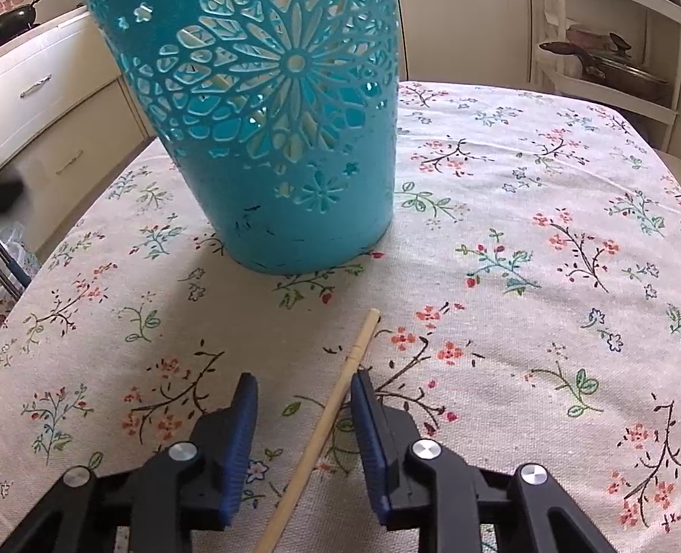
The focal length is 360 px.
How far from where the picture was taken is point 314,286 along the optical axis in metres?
0.166

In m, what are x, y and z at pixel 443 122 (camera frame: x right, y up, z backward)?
(0.085, 0.124, -0.262)

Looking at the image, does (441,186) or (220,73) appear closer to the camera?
(220,73)

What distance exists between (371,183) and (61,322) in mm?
196

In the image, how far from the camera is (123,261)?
199mm

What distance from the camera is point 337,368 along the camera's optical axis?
0.135 m

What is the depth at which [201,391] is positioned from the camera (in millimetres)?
134

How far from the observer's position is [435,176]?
21.4 centimetres

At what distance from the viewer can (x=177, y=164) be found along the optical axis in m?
0.137

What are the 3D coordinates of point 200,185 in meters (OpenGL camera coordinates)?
(-0.058, 0.039, -0.139)

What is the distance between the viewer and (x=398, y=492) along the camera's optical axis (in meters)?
0.066

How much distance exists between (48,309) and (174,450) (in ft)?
0.625

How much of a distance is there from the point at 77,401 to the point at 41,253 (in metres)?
1.209

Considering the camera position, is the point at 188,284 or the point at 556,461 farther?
the point at 188,284

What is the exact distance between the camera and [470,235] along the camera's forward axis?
0.577 feet

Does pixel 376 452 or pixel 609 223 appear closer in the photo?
pixel 376 452

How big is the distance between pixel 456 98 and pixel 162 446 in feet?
1.124

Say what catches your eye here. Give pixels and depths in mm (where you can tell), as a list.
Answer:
- teal cut-out plastic basket [283, 99]: 105 mm
- floral tablecloth [568, 198]: 186 mm
- lidded pot [603, 59]
